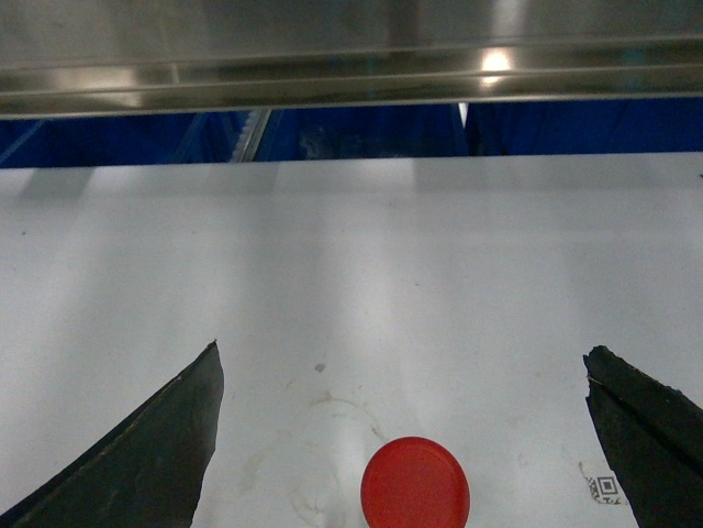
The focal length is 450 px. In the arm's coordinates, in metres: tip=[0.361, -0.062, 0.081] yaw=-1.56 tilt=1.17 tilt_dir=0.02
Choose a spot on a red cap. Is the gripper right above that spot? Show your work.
Red cap: at (415, 482)
Where the gripper would land: (399, 456)
Error right in the picture ≈ 0.006 m
Error up in the picture ≈ -0.009 m
Picture right, in the arm's axes = (cos(yaw), sin(yaw)) = (cos(-1.56), sin(-1.56)) = (0.011, -1.000)
Picture up, in the arm's axes = (-sin(yaw), cos(yaw)) = (1.000, 0.011)
Move = error right × picture right + error up × picture up = 0.006 × (0.011, -1.000) + (-0.009) × (1.000, 0.011) = (-0.009, -0.006) m
New position = tip + move = (0.361, -0.062) + (-0.009, -0.006) = (0.352, -0.068) m
Length of the move = √((-0.009)² + (-0.006)²) = 0.011 m
Lined up (within 0.02 m)? 0.011 < 0.02, so yes
